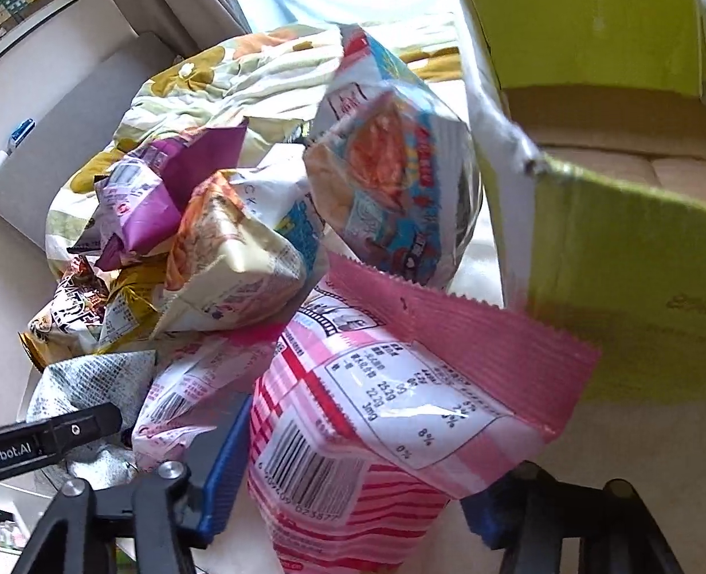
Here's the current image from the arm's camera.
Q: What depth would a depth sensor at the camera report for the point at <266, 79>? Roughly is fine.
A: Roughly 0.89 m.
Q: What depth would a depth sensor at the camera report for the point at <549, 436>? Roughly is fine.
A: Roughly 0.06 m.
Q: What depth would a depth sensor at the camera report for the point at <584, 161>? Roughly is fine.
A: Roughly 0.18 m.
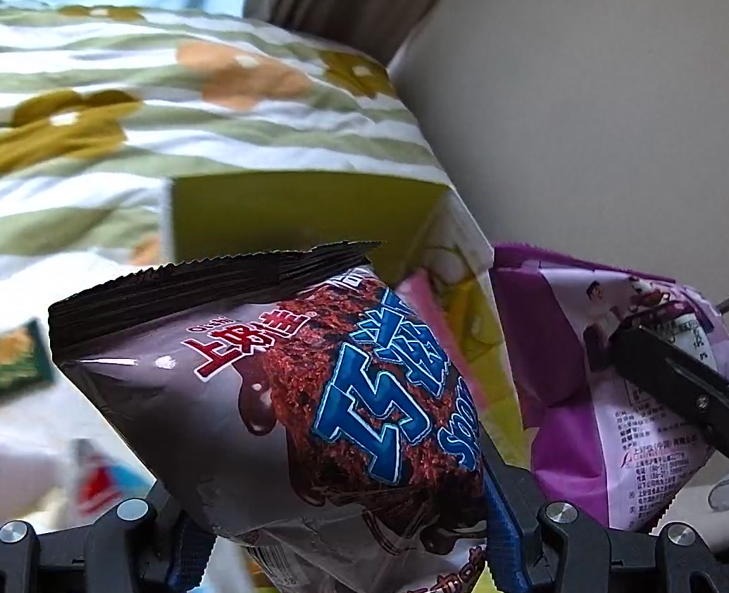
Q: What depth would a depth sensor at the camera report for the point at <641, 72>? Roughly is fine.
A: Roughly 0.67 m.
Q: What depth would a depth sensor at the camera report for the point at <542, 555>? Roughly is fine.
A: Roughly 0.07 m.
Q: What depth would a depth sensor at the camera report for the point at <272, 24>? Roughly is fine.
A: Roughly 1.15 m.
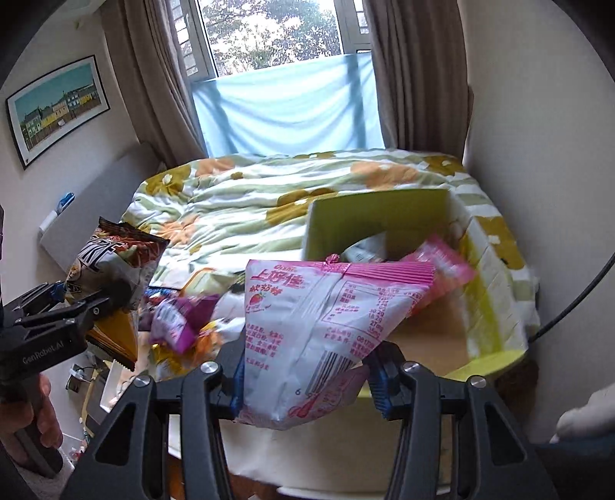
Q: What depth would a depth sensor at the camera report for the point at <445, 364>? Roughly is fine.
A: Roughly 0.27 m.
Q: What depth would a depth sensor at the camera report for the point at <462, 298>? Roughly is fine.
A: Roughly 0.32 m.
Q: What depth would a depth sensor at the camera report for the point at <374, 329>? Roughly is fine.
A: Roughly 0.08 m.
